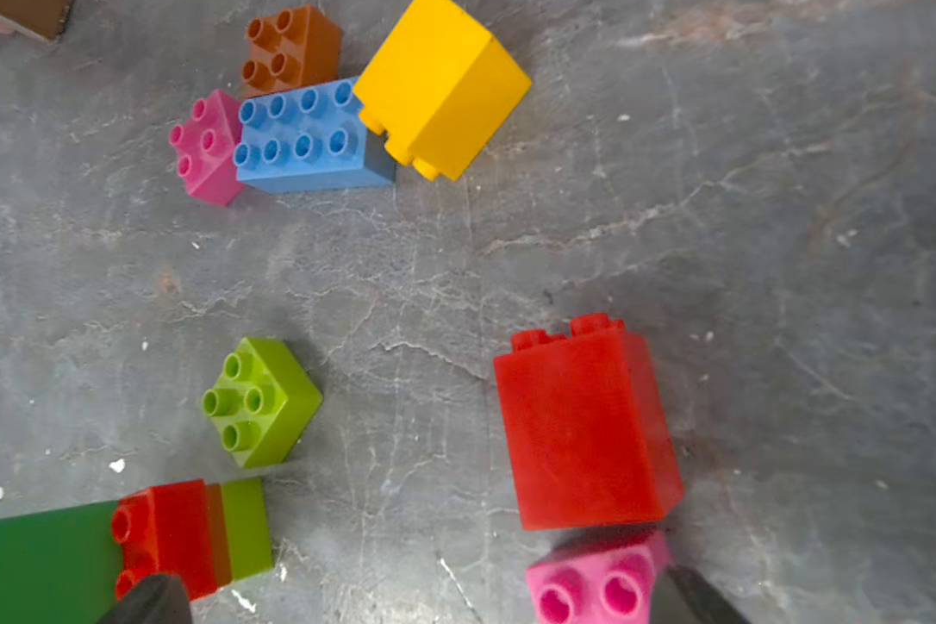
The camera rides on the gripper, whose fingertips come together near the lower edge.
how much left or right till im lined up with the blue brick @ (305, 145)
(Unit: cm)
4.2 cm to the left
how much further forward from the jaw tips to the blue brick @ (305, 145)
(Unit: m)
0.142 m
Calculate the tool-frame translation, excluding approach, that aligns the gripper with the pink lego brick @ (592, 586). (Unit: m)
0.040 m to the right and 0.036 m down
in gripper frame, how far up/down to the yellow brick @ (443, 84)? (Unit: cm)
5.8 cm up
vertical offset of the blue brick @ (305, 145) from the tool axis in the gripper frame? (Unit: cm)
3.2 cm up
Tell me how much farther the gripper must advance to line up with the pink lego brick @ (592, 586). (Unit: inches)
1.1 in
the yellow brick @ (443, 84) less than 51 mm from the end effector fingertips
no
